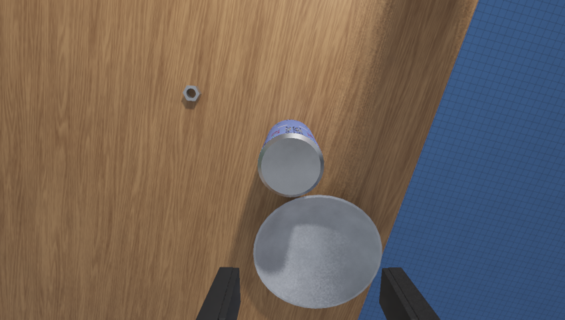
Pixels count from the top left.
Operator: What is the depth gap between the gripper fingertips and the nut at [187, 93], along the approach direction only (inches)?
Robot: 11.1 inches
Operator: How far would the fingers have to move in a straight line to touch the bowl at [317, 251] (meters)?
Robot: 0.331 meters
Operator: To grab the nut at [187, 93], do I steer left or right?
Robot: left
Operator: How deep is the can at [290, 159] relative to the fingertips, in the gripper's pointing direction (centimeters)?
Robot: 16.5 centimeters
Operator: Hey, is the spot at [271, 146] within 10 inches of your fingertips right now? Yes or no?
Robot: yes
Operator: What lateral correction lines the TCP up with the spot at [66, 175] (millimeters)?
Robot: left: 331 millimeters
